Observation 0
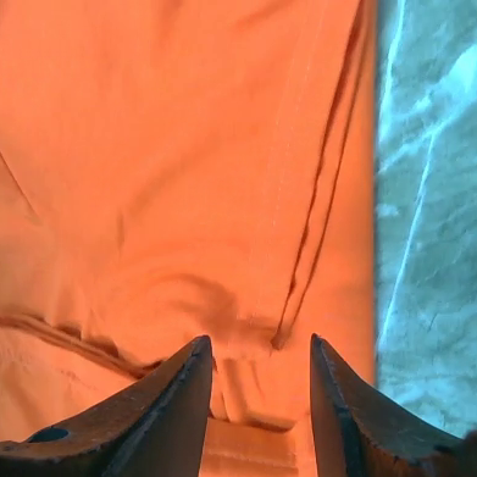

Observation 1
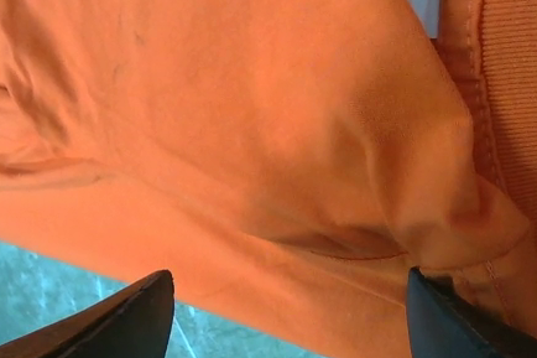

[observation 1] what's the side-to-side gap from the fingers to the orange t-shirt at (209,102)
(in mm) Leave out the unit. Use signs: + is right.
-27
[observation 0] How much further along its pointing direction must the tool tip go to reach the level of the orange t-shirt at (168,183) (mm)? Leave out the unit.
82
